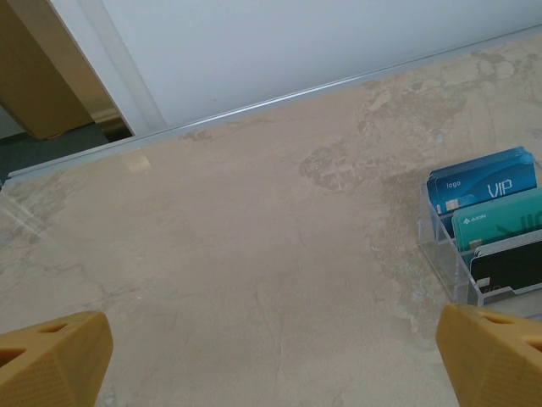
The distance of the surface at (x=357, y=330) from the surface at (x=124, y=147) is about 43.8 centimeters.
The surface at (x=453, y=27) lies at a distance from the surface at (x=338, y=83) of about 24.9 centimeters.
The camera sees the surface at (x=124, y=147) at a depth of 52.5 centimeters.
